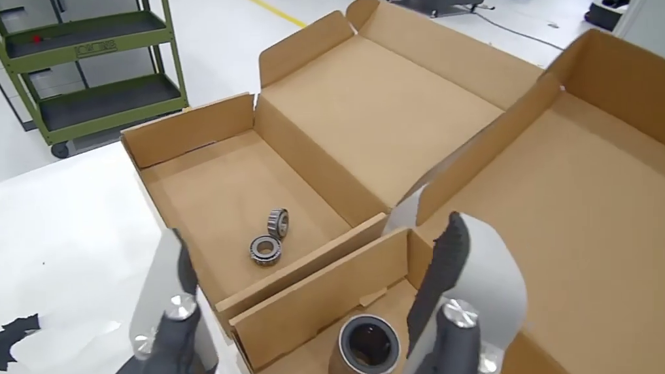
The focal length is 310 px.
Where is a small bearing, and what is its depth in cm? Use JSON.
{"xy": [267, 251], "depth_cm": 38.4}
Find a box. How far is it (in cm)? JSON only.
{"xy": [322, 148], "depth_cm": 41.3}
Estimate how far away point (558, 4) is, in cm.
315.2
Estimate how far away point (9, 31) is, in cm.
119.6
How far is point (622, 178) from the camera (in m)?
0.246
